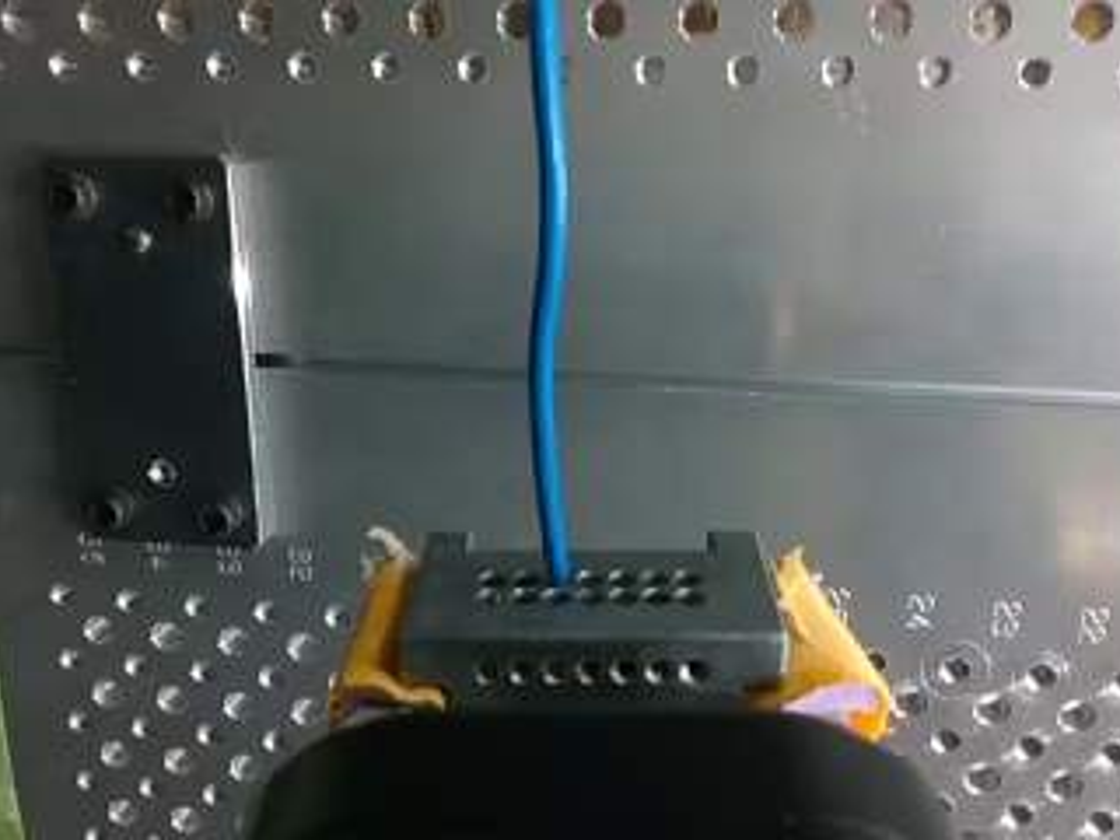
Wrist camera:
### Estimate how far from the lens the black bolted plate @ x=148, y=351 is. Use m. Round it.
approximately 0.27 metres

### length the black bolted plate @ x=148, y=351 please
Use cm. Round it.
approximately 10 centimetres

